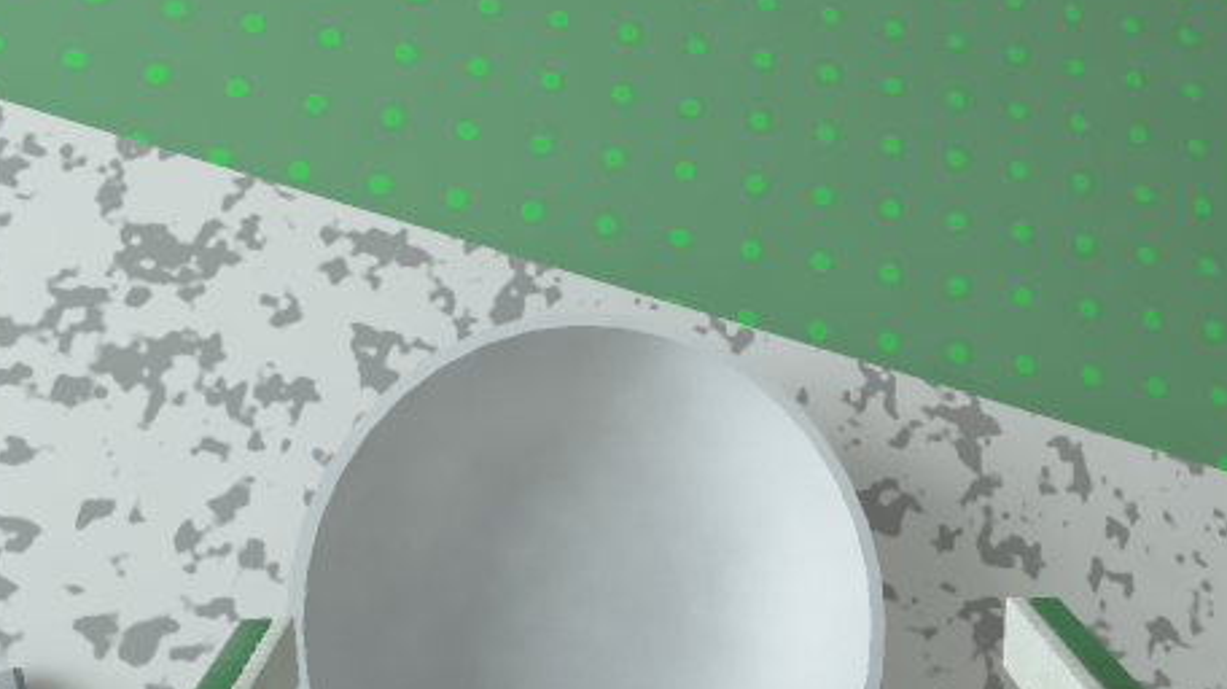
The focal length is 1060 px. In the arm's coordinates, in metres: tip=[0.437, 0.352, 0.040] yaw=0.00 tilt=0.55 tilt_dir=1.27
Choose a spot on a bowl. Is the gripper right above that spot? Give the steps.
Bowl: at (585, 628)
Spot straight below the gripper: (561, 650)
Error right in the picture ≈ 0.005 m
Error up in the picture ≈ 0.005 m
Picture right, in the arm's axes = (cos(yaw), sin(yaw)) = (cos(0.00), sin(0.00)) = (1.000, 0.000)
Picture up, in the arm's axes = (-sin(yaw), cos(yaw)) = (0.000, 1.000)
Move = error right × picture right + error up × picture up = 0.005 × (1.000, 0.000) + 0.005 × (0.000, 1.000) = (0.005, 0.005) m
New position = tip + move = (0.437, 0.352) + (0.005, 0.005) = (0.442, 0.357) m
Length of the move = √(0.005² + 0.005²) = 0.007 m
Lined up (within 0.02 m)? 0.007 < 0.02, so yes
